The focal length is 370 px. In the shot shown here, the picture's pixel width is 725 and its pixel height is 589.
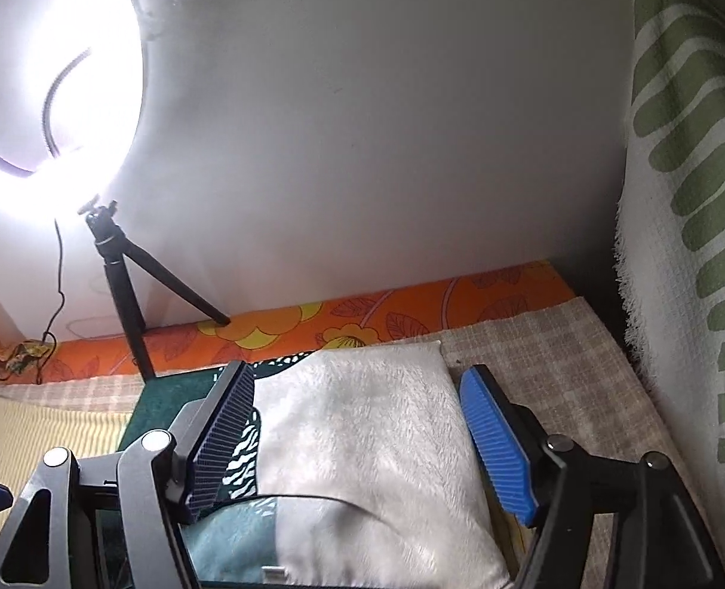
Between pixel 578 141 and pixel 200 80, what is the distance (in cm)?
38.5

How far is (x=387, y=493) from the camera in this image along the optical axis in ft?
0.67

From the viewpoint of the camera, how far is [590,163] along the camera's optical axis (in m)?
0.35

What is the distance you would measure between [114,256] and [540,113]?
43.6 cm

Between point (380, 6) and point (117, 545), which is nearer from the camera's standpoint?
point (117, 545)

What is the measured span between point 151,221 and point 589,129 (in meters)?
0.48

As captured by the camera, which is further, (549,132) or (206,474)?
(549,132)

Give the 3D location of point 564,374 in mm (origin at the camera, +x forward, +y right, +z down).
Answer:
(310, 193, 79)

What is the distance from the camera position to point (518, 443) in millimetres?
69

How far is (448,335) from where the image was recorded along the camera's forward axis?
0.37 meters

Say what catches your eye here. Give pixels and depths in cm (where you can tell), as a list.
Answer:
- orange floral sheet (412,315): 40.5 cm
- green-patterned pillow (722,225)

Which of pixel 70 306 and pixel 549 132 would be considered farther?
pixel 70 306

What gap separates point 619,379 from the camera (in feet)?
0.95

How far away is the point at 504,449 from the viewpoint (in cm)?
7.3

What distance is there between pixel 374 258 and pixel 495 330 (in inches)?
5.98

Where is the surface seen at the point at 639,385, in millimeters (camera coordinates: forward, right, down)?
(276, 270, 92)

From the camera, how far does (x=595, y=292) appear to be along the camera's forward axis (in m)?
0.49

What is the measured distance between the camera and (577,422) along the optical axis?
271mm
